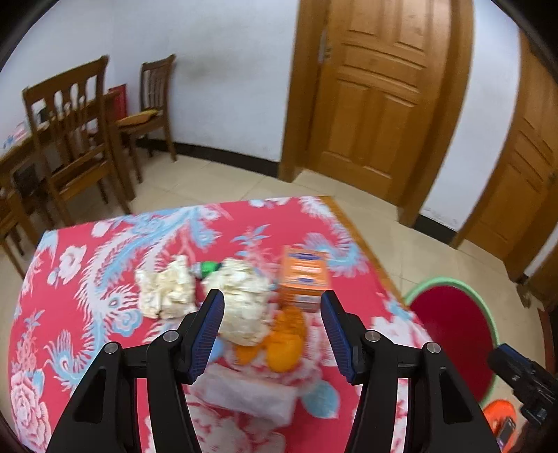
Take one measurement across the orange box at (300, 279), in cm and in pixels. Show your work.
Actual size ~ 4.6 cm
Edges: (280, 276), (330, 284)
Apparent size = sqrt((330 - 280)**2 + (284 - 276)**2) = 51 px
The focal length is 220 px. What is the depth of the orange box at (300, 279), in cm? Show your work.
Depth = focal length * actual size / apparent size = 220 * 4.6 / 51 = 19.8 cm
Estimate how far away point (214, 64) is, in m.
1.060
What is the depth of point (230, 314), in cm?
15.1
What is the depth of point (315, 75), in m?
1.069
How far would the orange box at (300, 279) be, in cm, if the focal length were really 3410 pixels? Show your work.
Depth = focal length * actual size / apparent size = 3410 * 4.6 / 51 = 307.6 cm
